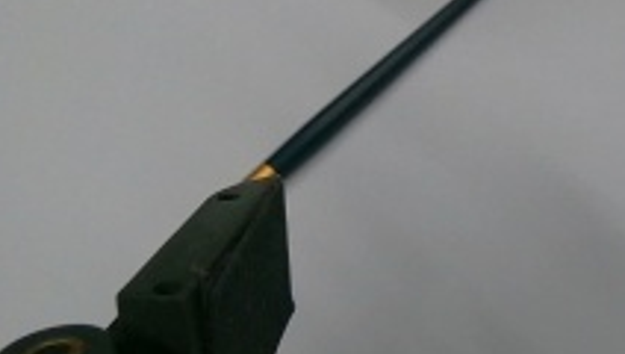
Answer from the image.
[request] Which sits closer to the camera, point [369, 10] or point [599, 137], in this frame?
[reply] That would be point [599, 137].
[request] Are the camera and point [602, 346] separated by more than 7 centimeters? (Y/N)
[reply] Y
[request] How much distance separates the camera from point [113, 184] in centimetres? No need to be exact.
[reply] Its depth is about 21 centimeters.
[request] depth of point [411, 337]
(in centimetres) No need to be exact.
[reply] 17 centimeters from the camera.
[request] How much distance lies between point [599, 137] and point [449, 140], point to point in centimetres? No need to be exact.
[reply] Approximately 5 centimeters.
